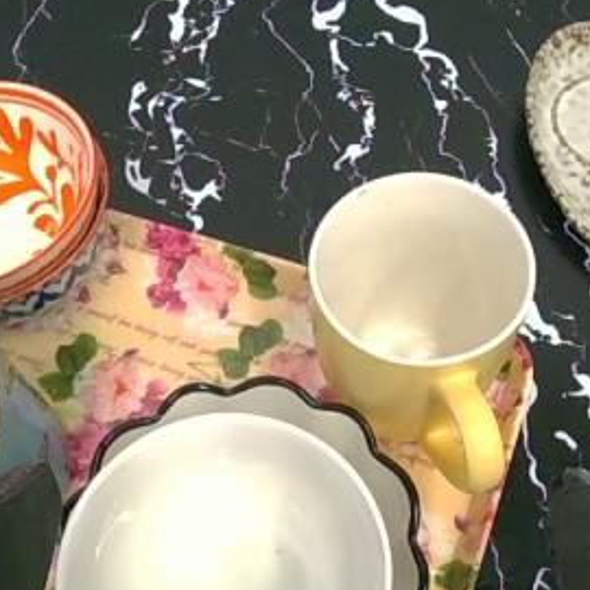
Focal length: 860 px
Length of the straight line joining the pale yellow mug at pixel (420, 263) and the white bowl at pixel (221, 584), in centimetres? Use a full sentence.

The pale yellow mug at pixel (420, 263) and the white bowl at pixel (221, 584) sit about 15.4 cm from each other.

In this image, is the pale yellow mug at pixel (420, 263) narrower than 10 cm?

yes

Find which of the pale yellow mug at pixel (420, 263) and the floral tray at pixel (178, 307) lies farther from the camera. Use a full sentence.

As for the pale yellow mug at pixel (420, 263) and the floral tray at pixel (178, 307), the farther away is the floral tray.

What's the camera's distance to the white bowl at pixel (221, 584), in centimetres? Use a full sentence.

The range from the camera to the white bowl at pixel (221, 584) is 34.2 cm.

